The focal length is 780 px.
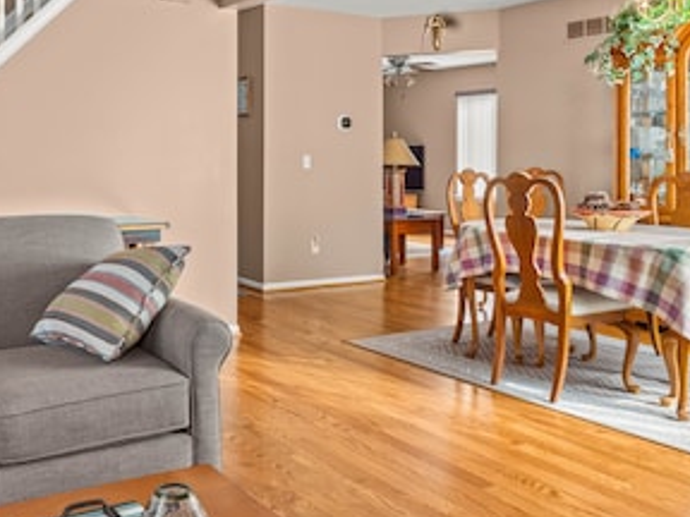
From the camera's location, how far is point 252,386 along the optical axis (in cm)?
399

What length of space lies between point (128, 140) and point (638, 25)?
2850 mm

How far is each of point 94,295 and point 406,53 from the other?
291 inches

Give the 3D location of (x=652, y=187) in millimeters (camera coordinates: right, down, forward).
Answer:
(1816, -460, 5234)

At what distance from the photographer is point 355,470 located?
303cm

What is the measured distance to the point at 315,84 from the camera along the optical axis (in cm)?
667

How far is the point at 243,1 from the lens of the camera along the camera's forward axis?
4.89 metres

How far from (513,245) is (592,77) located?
2.72 m

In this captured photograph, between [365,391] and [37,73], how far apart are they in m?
2.53

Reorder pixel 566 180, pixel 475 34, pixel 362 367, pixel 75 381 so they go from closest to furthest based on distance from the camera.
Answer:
pixel 75 381
pixel 362 367
pixel 566 180
pixel 475 34

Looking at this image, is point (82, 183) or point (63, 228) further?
point (82, 183)

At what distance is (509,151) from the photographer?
6948 mm

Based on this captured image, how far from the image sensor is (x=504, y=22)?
6.79 metres

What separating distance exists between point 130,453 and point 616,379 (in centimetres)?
289

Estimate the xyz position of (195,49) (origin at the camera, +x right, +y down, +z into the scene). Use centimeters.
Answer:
(-97, -137, 494)

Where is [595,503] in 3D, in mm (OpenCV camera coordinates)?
(779, 781, 2900)

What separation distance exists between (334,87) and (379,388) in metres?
3.47

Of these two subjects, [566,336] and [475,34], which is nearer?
[566,336]

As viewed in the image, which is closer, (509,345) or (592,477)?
(592,477)

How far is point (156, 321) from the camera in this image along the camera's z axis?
8.34 feet

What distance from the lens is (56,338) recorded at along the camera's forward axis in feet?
8.01

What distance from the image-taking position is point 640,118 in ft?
19.0

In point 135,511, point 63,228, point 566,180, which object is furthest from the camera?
point 566,180
